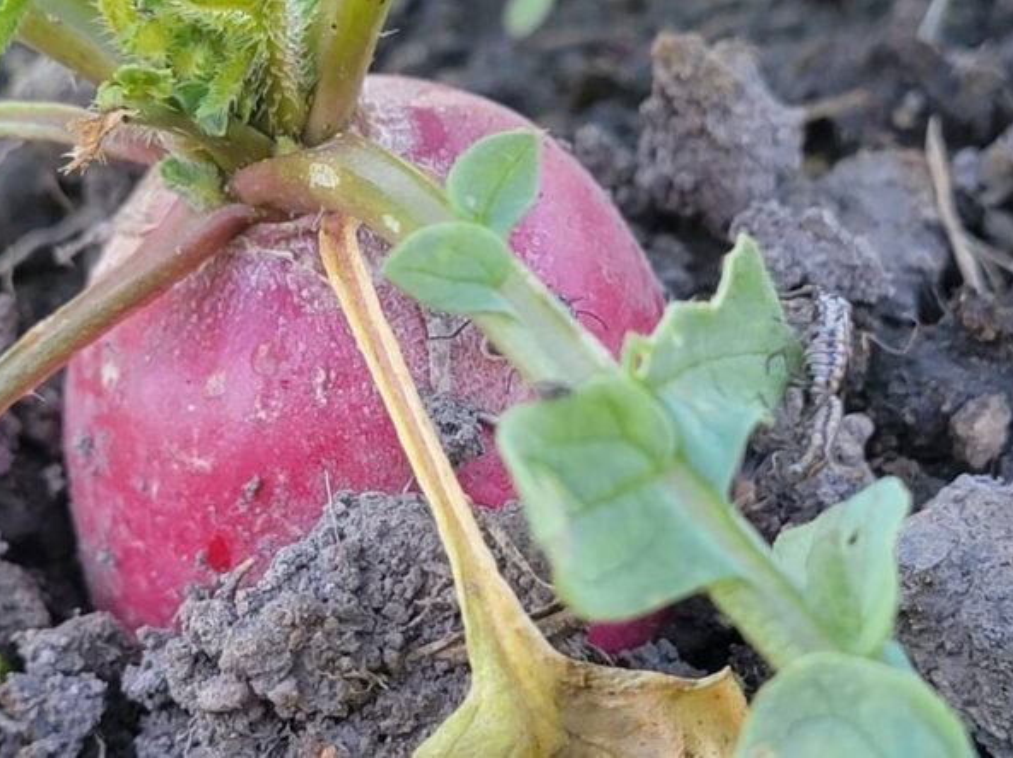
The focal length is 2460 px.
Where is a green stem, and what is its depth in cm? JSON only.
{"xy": [533, 354], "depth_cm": 13.9}
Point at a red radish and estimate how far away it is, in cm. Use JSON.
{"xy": [296, 374], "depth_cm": 16.7}
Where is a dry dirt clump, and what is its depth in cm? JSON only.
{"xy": [714, 130], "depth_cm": 20.4}
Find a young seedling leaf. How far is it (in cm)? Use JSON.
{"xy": [721, 362], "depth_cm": 13.9}
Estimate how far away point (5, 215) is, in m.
0.230
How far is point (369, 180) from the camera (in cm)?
15.9
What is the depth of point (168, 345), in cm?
17.4
